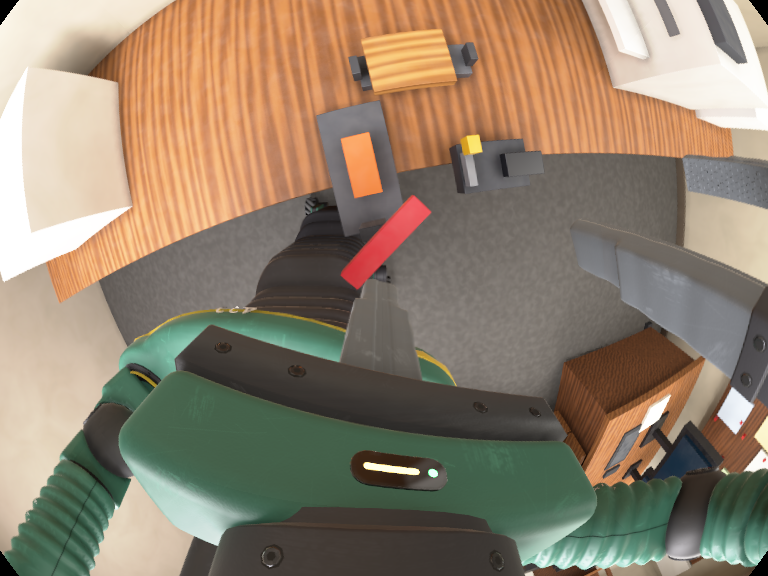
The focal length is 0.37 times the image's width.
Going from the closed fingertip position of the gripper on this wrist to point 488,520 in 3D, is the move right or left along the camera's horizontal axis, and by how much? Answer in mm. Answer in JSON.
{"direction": "right", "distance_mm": 24}

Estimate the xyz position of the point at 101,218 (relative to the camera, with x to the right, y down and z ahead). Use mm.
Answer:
(-922, -227, 560)

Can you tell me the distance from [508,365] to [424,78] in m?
1.988

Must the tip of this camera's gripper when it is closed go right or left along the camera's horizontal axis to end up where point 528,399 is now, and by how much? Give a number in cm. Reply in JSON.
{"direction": "right", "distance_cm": 5.2}

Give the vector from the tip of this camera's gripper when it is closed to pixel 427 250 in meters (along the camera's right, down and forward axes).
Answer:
(0.261, -0.227, 1.443)

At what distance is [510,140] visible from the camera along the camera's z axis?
0.562 meters

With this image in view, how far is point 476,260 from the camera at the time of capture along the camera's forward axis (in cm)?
165.1

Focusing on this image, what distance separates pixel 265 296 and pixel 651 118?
140.3 cm

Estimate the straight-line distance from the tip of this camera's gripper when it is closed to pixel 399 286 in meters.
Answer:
1.525

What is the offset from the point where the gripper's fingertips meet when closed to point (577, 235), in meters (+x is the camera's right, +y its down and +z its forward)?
(0.093, -0.031, -0.080)

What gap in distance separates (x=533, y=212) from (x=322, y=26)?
152.7 cm

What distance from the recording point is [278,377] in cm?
6.1

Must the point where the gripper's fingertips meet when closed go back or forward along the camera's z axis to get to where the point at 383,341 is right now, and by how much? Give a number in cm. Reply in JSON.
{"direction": "back", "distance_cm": 7.3}

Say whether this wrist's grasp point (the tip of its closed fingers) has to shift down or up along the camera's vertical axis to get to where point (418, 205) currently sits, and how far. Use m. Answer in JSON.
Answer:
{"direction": "up", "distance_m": 0.162}

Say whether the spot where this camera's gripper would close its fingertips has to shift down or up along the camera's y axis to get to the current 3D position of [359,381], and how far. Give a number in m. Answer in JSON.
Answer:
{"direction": "down", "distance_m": 0.017}

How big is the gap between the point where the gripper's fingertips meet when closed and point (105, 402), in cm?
42.4

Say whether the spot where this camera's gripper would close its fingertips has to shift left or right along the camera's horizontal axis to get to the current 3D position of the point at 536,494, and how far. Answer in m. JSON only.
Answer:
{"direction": "right", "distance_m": 0.037}

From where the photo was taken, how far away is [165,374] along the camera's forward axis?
30.1 cm

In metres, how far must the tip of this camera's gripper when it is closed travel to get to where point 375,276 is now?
1.202

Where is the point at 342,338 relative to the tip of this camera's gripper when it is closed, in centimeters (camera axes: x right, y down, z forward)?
(-4.1, 4.9, 11.8)
